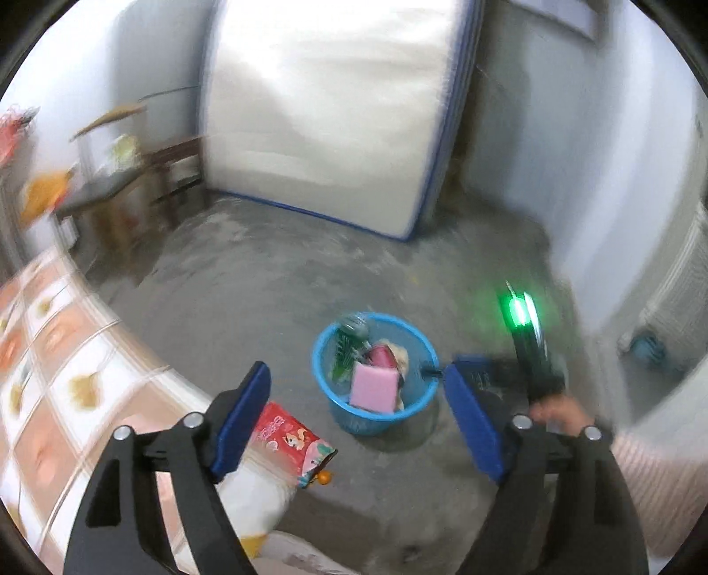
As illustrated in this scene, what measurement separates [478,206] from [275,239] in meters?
1.662

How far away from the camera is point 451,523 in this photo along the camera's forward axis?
0.452 metres

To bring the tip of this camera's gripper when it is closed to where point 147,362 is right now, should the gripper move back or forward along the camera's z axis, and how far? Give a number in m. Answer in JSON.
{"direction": "forward", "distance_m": 0.047}

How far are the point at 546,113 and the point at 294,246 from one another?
2265mm

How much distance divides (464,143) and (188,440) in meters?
2.514

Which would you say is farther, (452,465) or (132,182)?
(132,182)

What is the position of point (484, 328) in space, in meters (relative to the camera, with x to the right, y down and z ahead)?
(0.500, 0.118, 0.965)

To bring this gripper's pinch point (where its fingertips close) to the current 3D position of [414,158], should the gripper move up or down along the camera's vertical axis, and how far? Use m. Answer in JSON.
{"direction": "up", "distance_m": 0.653}

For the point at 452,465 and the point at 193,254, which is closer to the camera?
the point at 452,465

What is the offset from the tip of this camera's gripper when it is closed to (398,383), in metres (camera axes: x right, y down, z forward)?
(0.085, 0.129, 0.375)

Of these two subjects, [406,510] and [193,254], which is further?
[193,254]

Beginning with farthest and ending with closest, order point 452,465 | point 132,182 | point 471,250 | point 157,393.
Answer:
point 471,250 → point 132,182 → point 452,465 → point 157,393

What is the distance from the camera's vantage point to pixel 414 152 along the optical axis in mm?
1062

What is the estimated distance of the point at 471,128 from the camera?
5.982ft

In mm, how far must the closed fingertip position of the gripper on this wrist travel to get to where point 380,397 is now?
389

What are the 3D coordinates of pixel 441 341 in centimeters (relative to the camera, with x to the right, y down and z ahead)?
(29.6, 14.8, 88.9)

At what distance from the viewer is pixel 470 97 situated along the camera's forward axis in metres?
1.652

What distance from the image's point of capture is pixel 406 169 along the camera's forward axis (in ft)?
3.678

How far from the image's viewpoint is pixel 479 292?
1135 millimetres

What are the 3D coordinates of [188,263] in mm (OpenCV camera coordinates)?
(-707, -146, 1012)

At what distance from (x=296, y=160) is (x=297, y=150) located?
0.057 m

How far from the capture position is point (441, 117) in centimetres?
92.7

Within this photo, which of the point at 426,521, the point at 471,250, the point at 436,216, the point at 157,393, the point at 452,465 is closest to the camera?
the point at 157,393

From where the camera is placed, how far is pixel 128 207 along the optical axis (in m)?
1.004

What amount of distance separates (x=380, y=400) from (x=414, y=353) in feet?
0.528

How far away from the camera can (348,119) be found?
41.96 inches

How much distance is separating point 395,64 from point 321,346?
116.5cm
